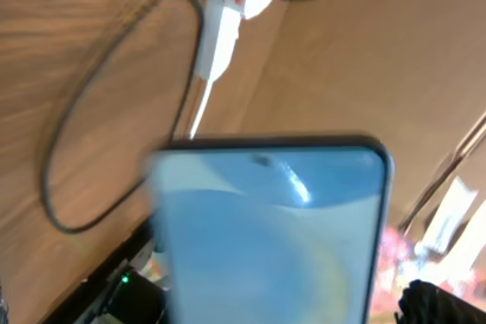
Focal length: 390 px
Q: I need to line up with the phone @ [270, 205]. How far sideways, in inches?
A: 1.0 in to the right or so.
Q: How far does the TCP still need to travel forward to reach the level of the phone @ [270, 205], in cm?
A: Close to 3.3 cm.
